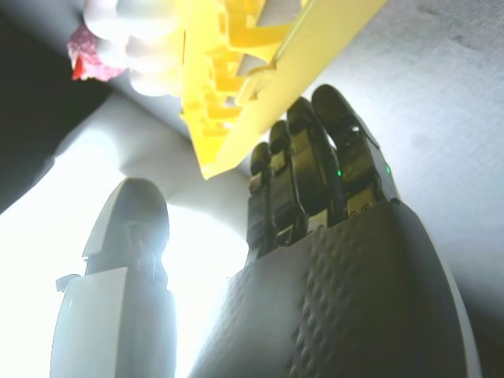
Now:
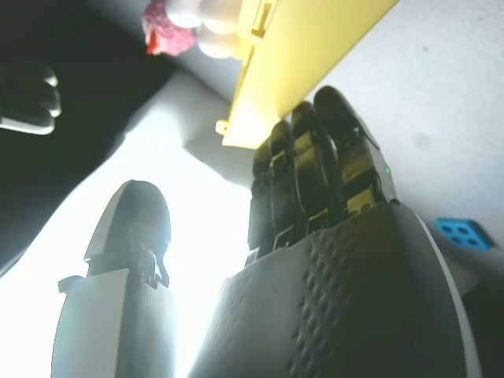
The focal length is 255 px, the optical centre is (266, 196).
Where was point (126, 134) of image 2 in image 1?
[56, 157]
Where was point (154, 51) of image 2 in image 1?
[81, 76]
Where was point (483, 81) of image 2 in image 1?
[364, 116]
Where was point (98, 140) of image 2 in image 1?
[25, 166]
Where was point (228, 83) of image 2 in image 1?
[166, 109]
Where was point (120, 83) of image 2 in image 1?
[51, 105]
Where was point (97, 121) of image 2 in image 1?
[24, 146]
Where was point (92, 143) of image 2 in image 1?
[18, 170]
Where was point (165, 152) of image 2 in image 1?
[101, 176]
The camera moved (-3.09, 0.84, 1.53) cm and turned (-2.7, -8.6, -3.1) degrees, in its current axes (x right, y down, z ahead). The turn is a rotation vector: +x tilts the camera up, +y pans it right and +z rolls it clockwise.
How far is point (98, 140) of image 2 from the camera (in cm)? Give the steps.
In image 1: (25, 166)
Lens distortion: small
Corrected for the turn = (25, 166) rotated by (2.7, 8.6, 3.1) degrees = (89, 147)
Parallax in x = 89 - 98 = -9 px, too small to triangulate
Depth by eye: about 43.6 cm
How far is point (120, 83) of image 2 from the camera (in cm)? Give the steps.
In image 1: (51, 105)
Lens distortion: small
Corrected for the turn = (51, 105) rotated by (2.7, 8.6, 3.1) degrees = (111, 92)
Parallax in x = 111 - 120 = -9 px, too small to triangulate
Depth by eye: about 48.7 cm
